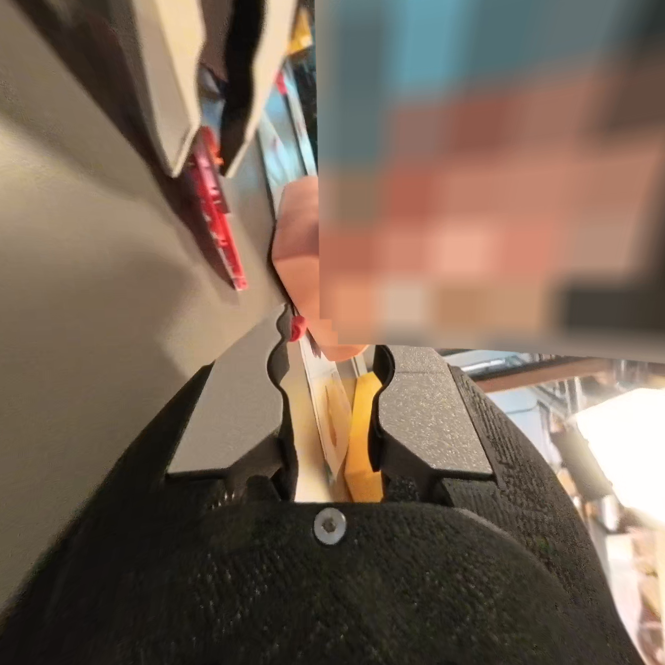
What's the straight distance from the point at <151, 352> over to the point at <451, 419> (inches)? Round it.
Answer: 4 inches
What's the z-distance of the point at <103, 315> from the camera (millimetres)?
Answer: 86 millimetres
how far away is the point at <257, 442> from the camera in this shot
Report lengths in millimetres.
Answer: 69 millimetres
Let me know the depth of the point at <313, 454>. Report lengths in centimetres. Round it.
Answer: 23 centimetres
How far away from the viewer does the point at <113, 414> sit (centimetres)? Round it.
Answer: 8 centimetres
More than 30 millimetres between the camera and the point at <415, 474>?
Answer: Yes
